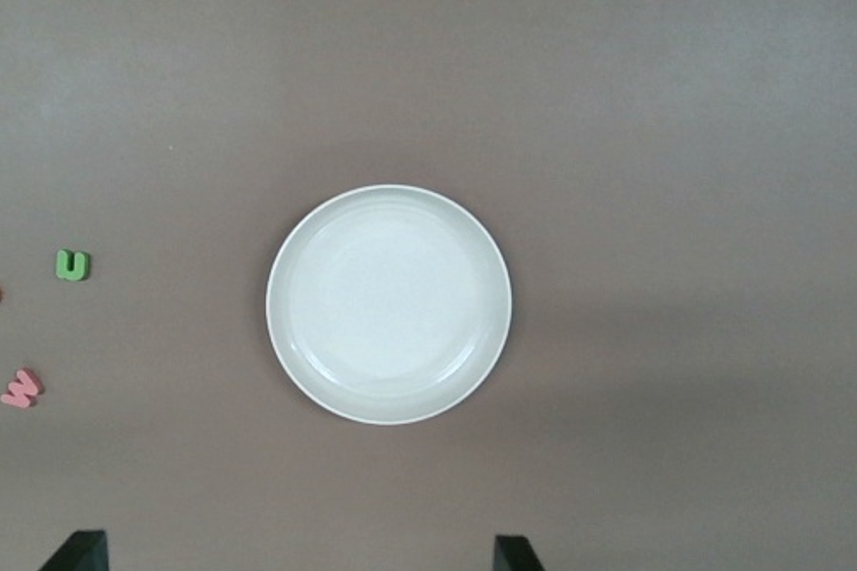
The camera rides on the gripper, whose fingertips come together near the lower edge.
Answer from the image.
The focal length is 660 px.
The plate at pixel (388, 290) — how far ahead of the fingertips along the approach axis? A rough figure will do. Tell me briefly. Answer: 39 cm in the pointing direction.
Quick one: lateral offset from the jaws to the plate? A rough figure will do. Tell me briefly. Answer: That's 5 cm to the right.
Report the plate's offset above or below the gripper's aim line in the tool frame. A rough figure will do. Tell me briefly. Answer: I'd say 3 cm up.
